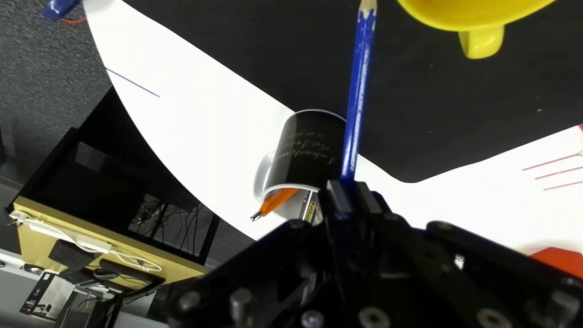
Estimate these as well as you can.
Question: At what distance from the camera does the pencil seen at column 357, row 97 appear in centimeters? Return JSON.
Answer: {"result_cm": 14.7}

Question: Now find how far the pencil seen at column 357, row 97 is from point column 89, row 225. Report lengths in centimeters. Return JSON.
Answer: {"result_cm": 107.8}

Question: With point column 387, row 315 as zero, what's the depth of point column 126, row 57 in centimeters? Return JSON.
Answer: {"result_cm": 26.9}

